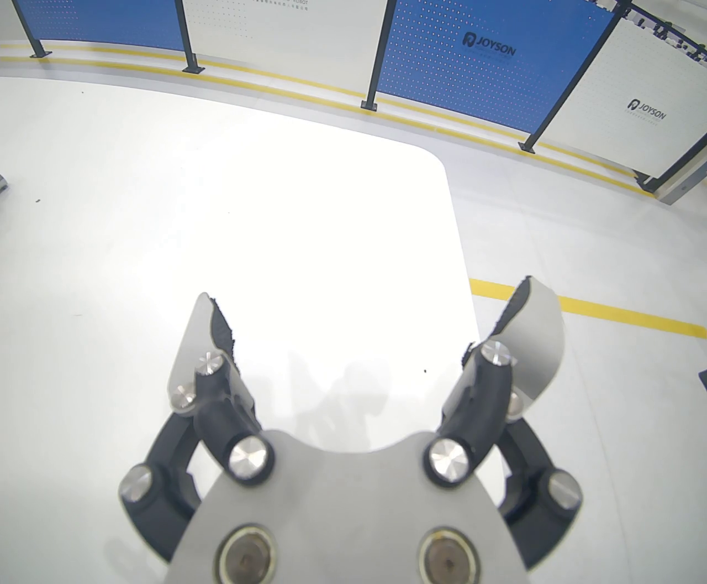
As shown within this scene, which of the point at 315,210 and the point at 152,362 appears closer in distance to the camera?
the point at 152,362

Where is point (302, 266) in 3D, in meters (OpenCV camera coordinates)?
(-0.047, -0.014, 0.249)

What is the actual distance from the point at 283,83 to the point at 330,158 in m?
2.209

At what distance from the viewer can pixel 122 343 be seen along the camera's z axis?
0.187m

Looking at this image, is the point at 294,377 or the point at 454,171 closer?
the point at 294,377

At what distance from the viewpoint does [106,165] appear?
11.06 inches

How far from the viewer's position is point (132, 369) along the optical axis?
178 mm

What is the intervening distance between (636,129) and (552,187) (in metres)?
0.826

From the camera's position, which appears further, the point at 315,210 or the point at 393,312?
the point at 315,210

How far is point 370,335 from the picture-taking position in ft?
0.724

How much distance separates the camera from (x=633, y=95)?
1.619m

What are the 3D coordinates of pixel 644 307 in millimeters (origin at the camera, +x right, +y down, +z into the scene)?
(1566, 141, 1324)

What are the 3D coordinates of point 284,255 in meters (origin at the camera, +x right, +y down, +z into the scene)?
(-0.065, -0.025, 0.252)

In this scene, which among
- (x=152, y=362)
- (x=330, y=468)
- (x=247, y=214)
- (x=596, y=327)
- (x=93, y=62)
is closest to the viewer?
(x=330, y=468)

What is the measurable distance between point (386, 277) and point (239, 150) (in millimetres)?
251

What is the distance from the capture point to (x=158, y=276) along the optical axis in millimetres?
222

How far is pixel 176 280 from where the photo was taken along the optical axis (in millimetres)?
222

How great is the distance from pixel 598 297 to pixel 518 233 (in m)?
0.510

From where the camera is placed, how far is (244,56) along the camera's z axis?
1874 millimetres

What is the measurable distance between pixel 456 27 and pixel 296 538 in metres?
2.358

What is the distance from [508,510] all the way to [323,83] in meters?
2.490

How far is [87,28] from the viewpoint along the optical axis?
175.9 cm

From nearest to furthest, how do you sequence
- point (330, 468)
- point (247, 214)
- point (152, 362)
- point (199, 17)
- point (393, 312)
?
point (330, 468)
point (152, 362)
point (393, 312)
point (247, 214)
point (199, 17)
